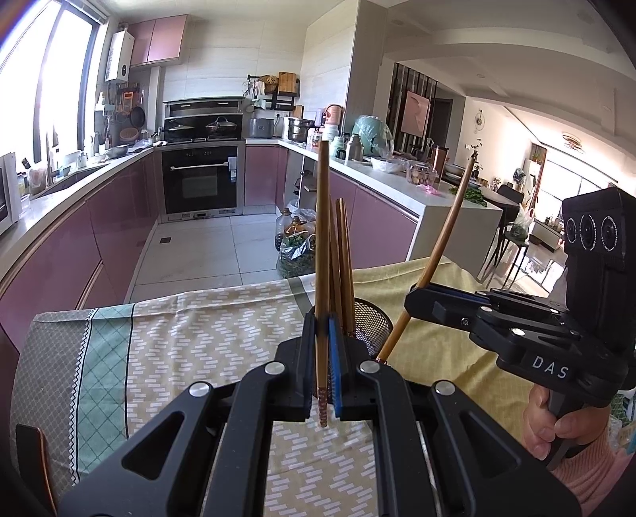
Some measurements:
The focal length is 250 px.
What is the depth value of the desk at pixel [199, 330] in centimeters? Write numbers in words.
thirty-one centimetres
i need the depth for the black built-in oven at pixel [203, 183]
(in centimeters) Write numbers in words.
two hundred eleven centimetres
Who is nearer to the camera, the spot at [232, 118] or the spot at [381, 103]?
the spot at [232, 118]
